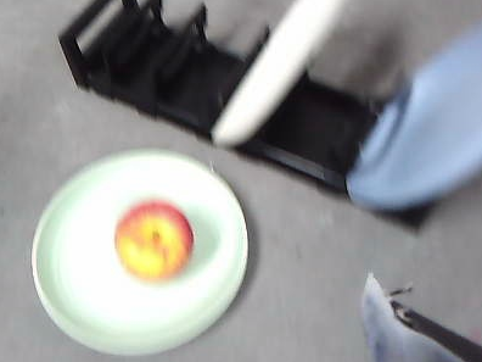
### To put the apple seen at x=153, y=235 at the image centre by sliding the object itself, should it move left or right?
right

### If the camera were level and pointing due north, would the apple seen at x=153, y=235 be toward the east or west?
west

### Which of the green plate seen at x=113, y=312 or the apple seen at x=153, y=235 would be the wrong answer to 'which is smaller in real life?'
the green plate

